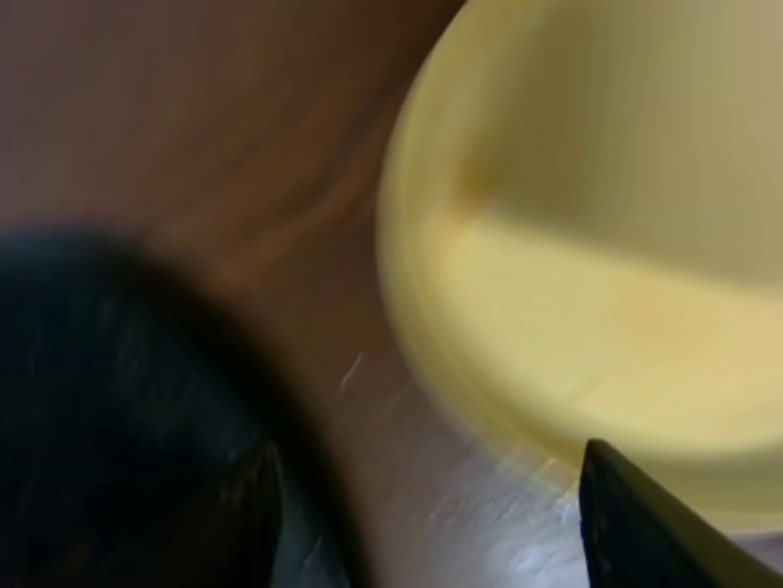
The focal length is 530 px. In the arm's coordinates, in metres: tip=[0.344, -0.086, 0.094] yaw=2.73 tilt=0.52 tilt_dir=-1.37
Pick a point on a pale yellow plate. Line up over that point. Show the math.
Pale yellow plate: pixel (690, 245)
Spot straight below the gripper: (512, 388)
Offset right in the picture ≈ 0.057 m
Offset up in the picture ≈ 0.050 m
Picture right, in the arm's axes = (cos(yaw), sin(yaw)) = (cos(2.73), sin(2.73)) = (-0.916, 0.400)
Picture up, in the arm's axes = (-sin(yaw), cos(yaw)) = (-0.400, -0.916)
Move = offset right · picture right + offset up · picture up = 0.057 · (-0.916, 0.400) + 0.050 · (-0.400, -0.916) = (-0.072, -0.023) m
Goal = tip + move = (0.344, -0.086) + (-0.072, -0.023) = (0.272, -0.109) m
Distance to move = √((-0.072)² + (-0.023)²) = 0.076 m
Lined up to begin with (within 0.02 m)? 0.076 ≥ 0.02, so no
